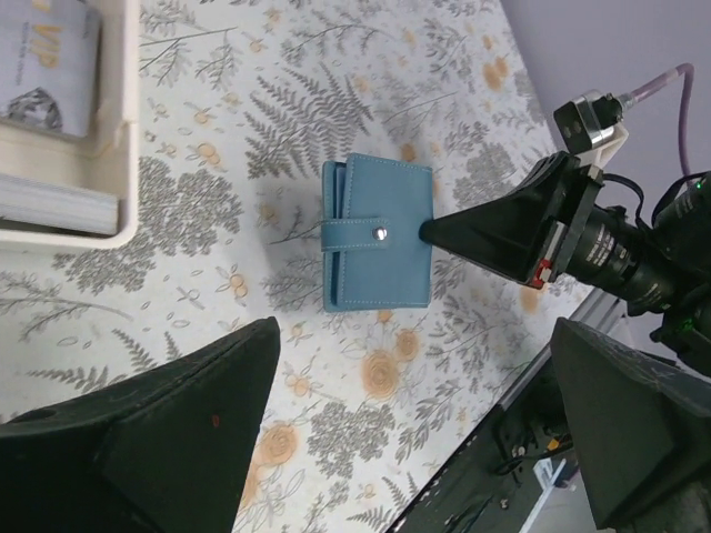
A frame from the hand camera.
### Along the approach axis only, how far from the fingertips to the strap near (349, 233), in centimetres?
14.5 centimetres

### Lateral shift needed to align the end effector with the strap near (349, 233), in centimetres?
4.9 centimetres left

### For alignment with the card holder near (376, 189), what lateral step should the arm take, in centimetres?
3.3 centimetres left

### Side offset from my fingertips to the white tray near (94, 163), in centimetres?
19.2 centimetres left

